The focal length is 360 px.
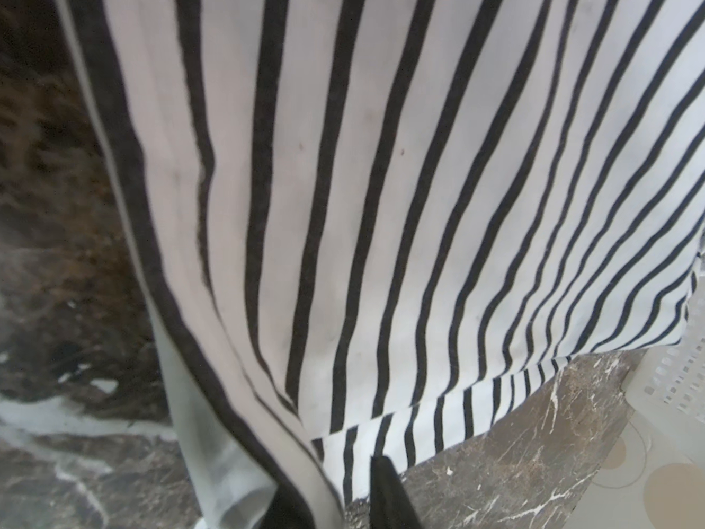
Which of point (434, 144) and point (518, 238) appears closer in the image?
point (434, 144)

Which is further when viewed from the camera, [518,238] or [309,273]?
[518,238]

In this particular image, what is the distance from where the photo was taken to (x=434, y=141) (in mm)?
108

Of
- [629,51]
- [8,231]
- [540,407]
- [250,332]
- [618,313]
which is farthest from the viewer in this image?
[540,407]

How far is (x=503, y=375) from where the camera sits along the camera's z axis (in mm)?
178

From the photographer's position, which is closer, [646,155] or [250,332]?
[250,332]

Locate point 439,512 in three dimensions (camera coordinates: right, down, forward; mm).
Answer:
(55, 148, 227)

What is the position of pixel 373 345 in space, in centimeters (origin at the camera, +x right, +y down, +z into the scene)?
(0.7, 2.7, 12.6)

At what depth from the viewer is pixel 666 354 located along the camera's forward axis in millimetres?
361

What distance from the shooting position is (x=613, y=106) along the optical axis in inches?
5.35

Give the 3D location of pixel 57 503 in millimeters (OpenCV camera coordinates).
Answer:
(-75, 57, 86)

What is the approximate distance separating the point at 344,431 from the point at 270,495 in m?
0.054

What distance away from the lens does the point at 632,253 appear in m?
0.182

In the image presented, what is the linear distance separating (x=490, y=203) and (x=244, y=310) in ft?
0.295

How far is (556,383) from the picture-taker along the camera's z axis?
10.54 inches

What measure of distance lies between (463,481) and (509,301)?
0.460ft

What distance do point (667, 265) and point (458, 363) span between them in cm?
12.8

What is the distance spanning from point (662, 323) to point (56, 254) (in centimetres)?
28.5

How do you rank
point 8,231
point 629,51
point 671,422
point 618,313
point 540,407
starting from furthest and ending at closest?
point 671,422 → point 540,407 → point 618,313 → point 629,51 → point 8,231

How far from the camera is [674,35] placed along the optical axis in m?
0.128

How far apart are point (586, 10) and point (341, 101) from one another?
84mm

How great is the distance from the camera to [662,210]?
17.0cm

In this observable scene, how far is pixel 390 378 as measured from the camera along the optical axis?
0.135m
